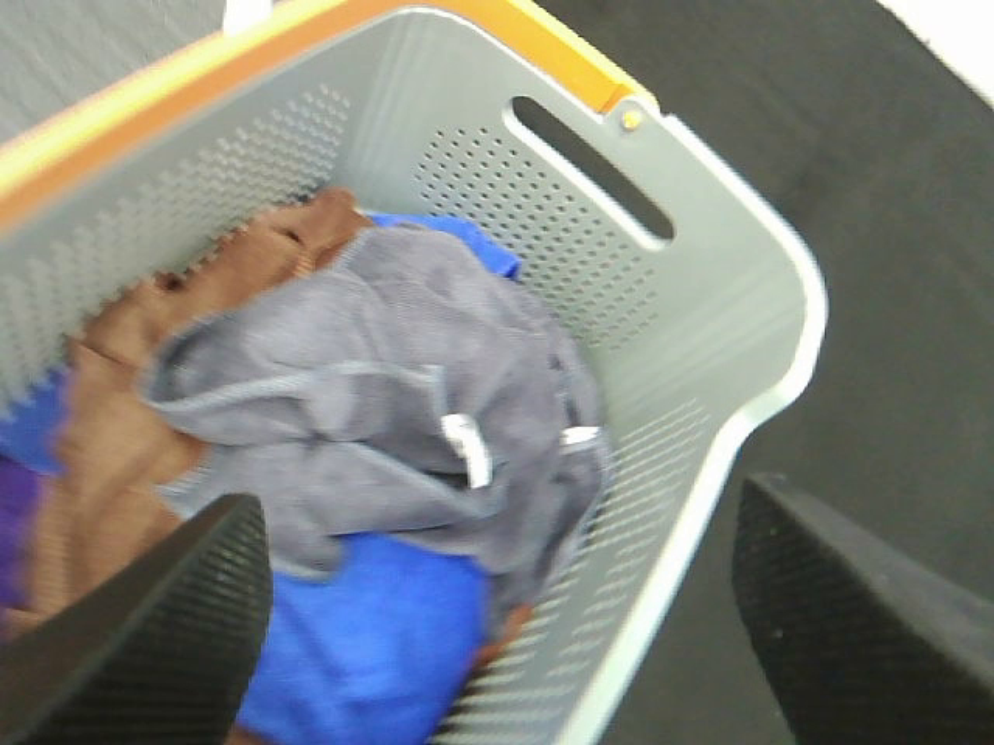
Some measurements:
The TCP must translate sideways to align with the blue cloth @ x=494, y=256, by 0.6cm right.
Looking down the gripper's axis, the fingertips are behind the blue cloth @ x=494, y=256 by 36.1cm.
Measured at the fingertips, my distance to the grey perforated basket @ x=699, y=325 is 32.5cm.
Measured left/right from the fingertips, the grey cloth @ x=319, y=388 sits 7.2cm left.
